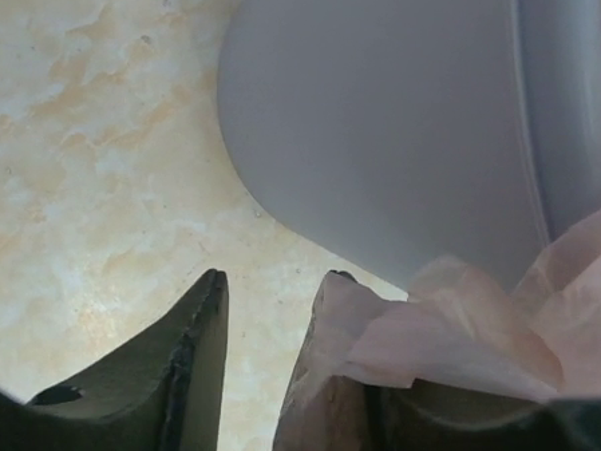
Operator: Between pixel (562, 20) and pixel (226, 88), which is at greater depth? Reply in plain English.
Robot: Pixel (226, 88), I'd say.
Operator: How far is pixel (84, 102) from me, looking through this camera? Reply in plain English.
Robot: Maybe 30.6 centimeters.
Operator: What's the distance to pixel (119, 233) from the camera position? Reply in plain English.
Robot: 32.2 centimeters.
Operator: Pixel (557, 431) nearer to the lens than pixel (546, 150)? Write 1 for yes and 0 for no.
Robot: 1
